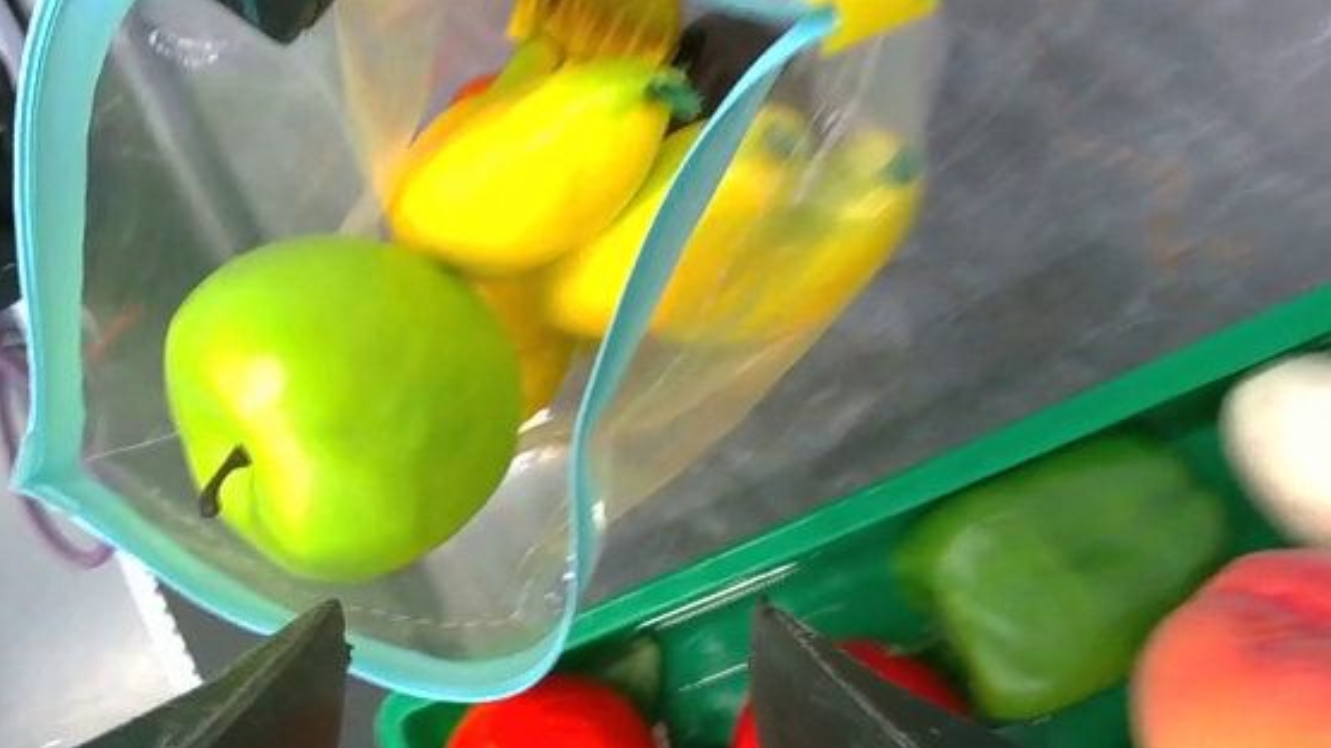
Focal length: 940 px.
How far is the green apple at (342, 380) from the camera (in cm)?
20.1
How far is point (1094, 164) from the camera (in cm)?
31.6
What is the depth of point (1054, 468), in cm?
27.4
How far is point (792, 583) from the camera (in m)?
0.35
